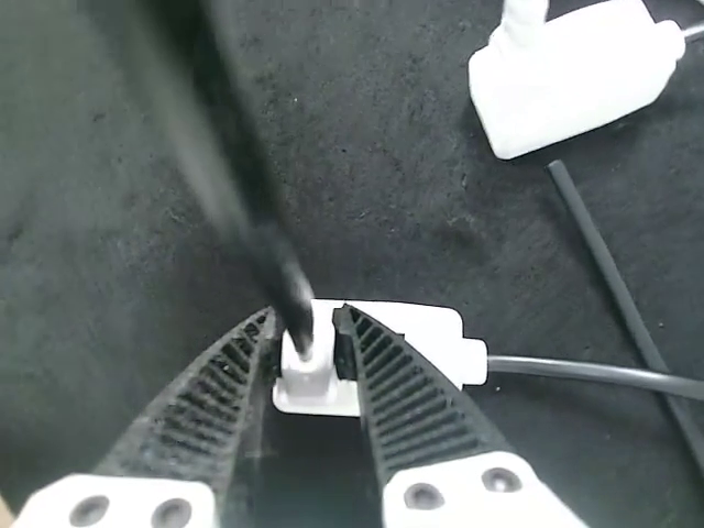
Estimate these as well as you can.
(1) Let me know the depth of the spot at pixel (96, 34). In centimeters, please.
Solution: 17.4 centimeters
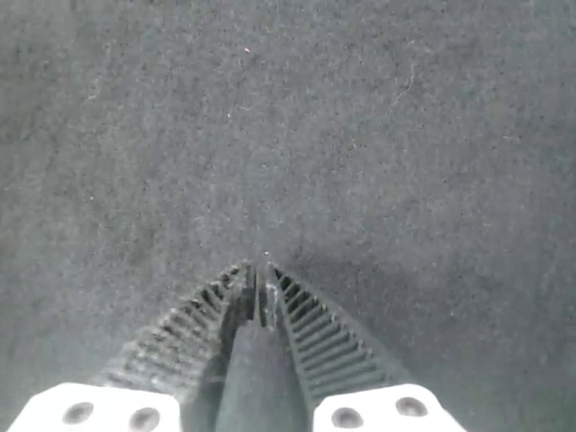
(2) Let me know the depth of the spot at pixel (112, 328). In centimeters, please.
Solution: 14.1 centimeters
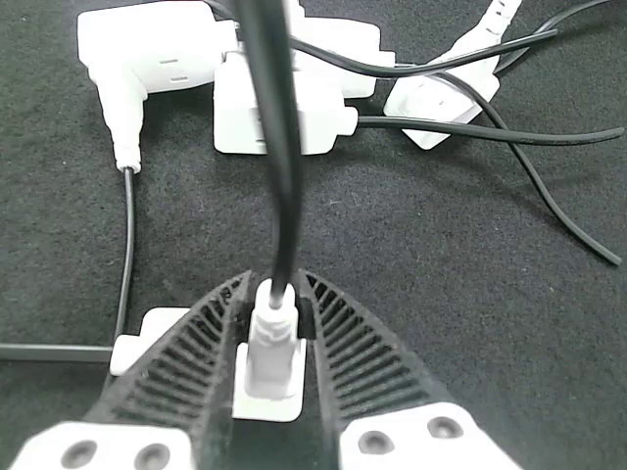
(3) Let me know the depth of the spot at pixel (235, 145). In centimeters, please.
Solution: 17.4 centimeters
